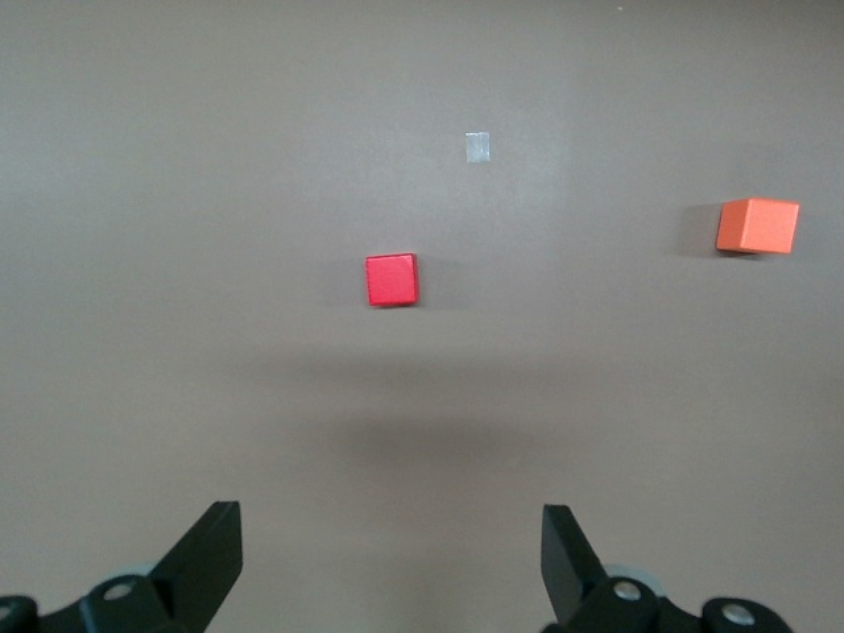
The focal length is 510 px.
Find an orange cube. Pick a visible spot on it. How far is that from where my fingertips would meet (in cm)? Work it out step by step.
Where the fingertips would meet: pixel (394, 515), depth ≈ 16.4 cm
Orange cube: pixel (757, 224), depth ≈ 49.0 cm
Forward = object depth - fingertip depth = 49.0 - 16.4 = 32.6 cm
Right of the fingertips ≈ 33.1 cm
Down from the fingertips ≈ -15.7 cm
Straight-line distance = √(forward² + right² + down²) = √(32.6² + 33.1² + (-15.7)²) = 49.0 cm
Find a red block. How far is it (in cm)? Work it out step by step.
Pixel: (391, 273)
Opposite edges: (367, 279), (417, 279)
Apparent span = 417 - 367 = 50 px
Physical span ≈ 5.0 cm
Distance = focal length · physical span / apparent span = 510 · 5.0 / 50 = 51.0 cm
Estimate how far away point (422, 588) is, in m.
0.60
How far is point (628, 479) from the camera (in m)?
0.57
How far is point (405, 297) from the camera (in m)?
0.51
